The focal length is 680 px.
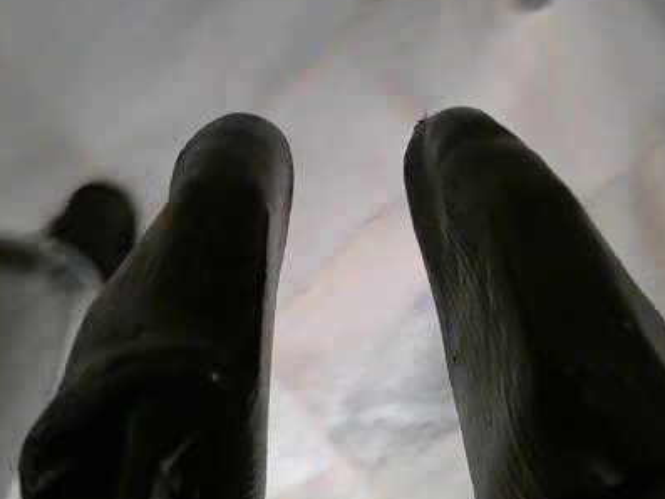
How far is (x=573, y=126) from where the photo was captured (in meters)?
0.634

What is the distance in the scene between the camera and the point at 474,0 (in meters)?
0.599

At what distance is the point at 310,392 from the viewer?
64.7cm

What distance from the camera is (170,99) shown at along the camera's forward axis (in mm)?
581

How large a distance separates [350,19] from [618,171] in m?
0.298

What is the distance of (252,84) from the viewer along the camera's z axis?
1.932ft

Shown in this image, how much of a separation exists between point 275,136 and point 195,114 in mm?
508

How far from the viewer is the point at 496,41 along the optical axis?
1.994 ft

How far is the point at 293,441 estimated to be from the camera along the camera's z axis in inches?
25.75

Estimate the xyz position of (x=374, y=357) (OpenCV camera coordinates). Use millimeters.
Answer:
(39, 101, 649)

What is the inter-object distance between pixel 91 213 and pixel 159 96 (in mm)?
116

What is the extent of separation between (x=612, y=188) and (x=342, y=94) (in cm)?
27.9

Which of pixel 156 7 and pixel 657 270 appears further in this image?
pixel 657 270

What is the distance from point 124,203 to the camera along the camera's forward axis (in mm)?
581

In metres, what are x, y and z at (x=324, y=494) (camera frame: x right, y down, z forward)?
(-0.009, 0.237, 0.668)

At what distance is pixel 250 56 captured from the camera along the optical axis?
58.4 centimetres

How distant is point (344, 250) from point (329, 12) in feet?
0.698

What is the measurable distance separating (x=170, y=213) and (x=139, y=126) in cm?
52.2

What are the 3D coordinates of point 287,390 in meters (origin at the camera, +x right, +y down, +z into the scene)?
(-0.043, 0.132, 0.644)
